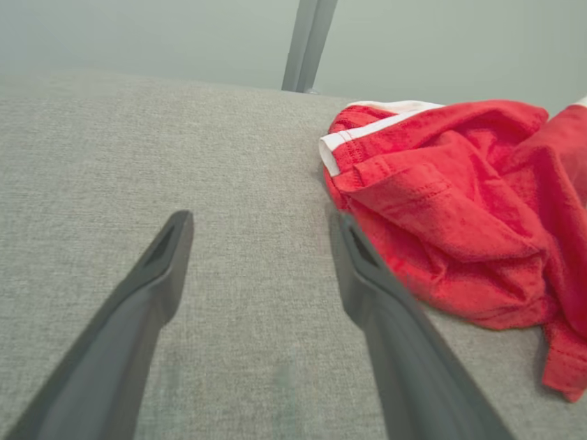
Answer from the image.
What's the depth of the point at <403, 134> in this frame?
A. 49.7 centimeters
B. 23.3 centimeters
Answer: B.
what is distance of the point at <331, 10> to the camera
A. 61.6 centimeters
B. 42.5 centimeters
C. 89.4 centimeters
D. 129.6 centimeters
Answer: A.
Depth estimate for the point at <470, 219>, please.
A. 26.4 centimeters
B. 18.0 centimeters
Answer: B.
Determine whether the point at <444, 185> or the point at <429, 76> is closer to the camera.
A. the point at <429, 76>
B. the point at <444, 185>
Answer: B.
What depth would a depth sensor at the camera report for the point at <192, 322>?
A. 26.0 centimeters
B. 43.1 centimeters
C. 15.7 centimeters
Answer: C.
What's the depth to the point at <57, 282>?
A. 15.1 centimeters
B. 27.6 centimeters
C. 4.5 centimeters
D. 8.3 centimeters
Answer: A.
